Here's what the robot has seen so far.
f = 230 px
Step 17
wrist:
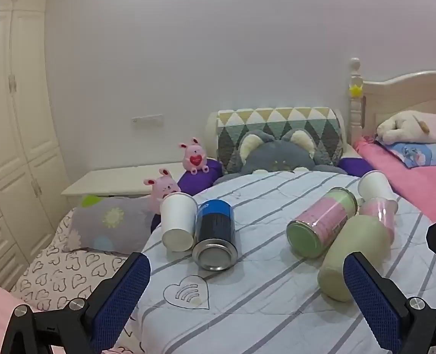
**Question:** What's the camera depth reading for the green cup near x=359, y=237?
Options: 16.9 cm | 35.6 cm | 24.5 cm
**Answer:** 24.5 cm

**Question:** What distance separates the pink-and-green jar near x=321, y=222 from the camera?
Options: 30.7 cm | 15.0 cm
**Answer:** 30.7 cm

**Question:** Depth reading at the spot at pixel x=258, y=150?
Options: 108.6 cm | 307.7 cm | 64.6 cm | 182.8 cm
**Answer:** 108.6 cm

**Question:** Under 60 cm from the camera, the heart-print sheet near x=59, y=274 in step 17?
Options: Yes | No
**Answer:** No

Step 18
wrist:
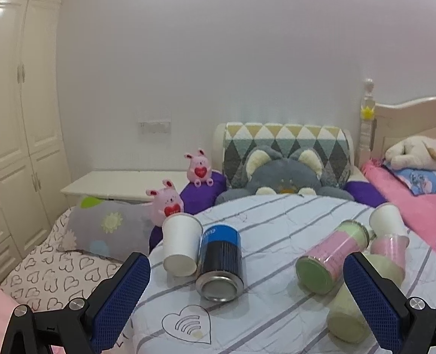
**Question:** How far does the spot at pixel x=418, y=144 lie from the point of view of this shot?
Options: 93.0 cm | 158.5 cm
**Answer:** 93.0 cm

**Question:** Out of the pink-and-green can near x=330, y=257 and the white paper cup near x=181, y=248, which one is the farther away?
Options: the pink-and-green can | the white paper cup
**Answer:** the white paper cup

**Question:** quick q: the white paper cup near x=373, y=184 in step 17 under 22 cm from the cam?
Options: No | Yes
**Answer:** No

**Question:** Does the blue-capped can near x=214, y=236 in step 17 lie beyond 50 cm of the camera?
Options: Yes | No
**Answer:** No

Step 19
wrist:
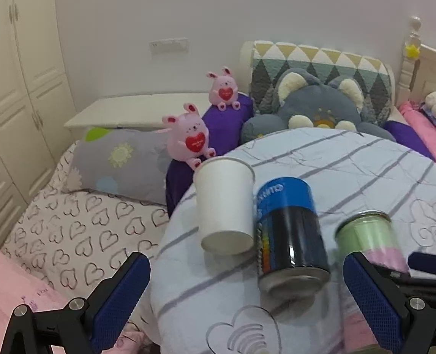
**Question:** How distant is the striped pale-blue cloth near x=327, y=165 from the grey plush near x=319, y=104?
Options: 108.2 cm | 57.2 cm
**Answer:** 57.2 cm

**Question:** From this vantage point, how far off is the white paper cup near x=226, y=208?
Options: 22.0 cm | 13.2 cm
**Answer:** 22.0 cm

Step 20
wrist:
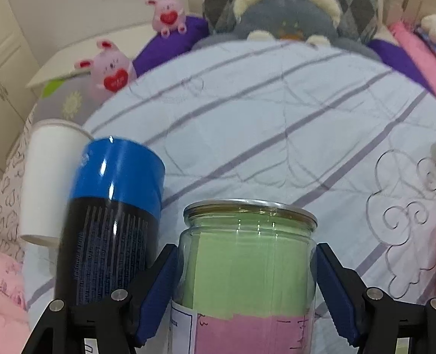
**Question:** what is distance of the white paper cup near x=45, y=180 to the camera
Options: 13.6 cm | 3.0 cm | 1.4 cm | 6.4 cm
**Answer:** 13.6 cm

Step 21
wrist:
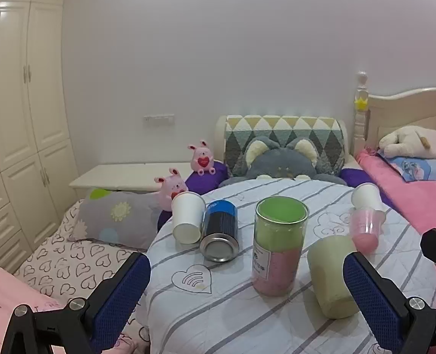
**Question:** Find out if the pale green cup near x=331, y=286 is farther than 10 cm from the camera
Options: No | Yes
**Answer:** Yes

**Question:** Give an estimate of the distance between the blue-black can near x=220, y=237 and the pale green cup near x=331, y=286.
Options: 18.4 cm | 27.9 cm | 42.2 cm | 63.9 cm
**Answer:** 18.4 cm

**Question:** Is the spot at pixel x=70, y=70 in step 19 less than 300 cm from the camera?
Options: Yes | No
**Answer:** Yes

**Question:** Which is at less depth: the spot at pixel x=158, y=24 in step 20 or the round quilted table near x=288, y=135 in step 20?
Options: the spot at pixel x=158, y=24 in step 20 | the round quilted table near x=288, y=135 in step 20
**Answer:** the round quilted table near x=288, y=135 in step 20

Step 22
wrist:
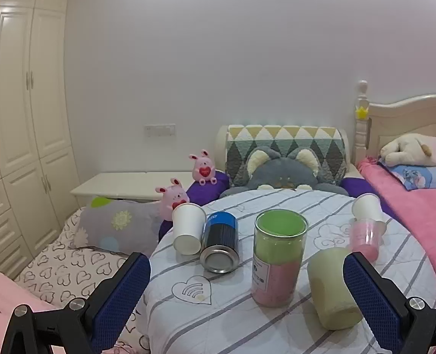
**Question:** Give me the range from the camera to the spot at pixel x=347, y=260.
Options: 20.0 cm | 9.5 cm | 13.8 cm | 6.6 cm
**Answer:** 9.5 cm

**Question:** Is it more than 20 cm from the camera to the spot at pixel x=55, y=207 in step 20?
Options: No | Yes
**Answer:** No

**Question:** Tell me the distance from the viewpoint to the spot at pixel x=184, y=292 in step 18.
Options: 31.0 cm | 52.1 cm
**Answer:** 31.0 cm

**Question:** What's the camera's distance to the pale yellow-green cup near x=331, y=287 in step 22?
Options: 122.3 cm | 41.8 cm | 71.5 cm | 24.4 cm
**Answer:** 24.4 cm

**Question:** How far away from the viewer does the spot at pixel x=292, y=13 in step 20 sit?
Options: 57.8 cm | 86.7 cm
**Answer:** 57.8 cm

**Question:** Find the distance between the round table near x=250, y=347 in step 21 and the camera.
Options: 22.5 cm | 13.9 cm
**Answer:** 22.5 cm

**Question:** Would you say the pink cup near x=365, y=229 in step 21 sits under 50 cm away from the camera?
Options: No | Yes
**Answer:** Yes

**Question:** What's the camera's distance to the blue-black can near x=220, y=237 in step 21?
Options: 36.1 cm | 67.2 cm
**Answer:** 36.1 cm

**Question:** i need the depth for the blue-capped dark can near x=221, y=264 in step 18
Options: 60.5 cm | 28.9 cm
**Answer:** 28.9 cm

